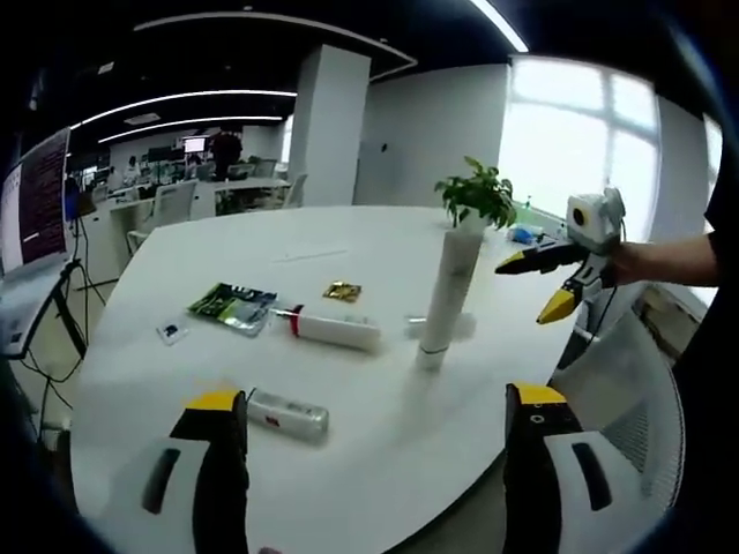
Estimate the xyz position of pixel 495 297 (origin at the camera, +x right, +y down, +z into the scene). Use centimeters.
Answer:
(29.1, 4.9, 53.7)

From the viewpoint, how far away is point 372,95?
11.397 ft

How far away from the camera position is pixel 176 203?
4.145 ft

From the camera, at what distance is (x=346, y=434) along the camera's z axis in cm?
21.6

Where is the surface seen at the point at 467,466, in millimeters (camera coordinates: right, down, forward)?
(96, 197, 183)

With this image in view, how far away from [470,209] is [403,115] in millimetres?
2927

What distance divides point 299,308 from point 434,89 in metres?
3.512

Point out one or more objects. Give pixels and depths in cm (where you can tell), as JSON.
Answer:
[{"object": "small clear bottle", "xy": [464, 327]}, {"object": "round white worktop", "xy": [346, 427], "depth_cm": 22.4}, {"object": "red band", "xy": [295, 321]}, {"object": "tall white tube", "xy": [448, 298], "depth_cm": 26.5}, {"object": "small labelled bottle", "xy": [286, 412], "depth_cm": 20.0}, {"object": "small gold sachet", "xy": [342, 292], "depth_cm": 47.2}]

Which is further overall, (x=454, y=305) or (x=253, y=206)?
(x=253, y=206)

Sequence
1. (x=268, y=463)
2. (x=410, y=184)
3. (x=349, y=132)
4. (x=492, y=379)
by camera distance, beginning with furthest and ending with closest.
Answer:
(x=410, y=184) → (x=349, y=132) → (x=492, y=379) → (x=268, y=463)

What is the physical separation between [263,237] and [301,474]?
70.0 centimetres

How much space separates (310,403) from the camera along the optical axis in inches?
9.66

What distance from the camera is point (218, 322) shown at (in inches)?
13.22

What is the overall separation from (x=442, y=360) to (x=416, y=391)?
0.248ft

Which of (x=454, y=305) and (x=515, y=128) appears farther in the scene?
(x=515, y=128)

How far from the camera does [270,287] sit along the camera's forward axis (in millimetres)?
456

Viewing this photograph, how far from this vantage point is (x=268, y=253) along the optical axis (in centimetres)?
61.1

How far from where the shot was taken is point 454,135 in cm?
251.3
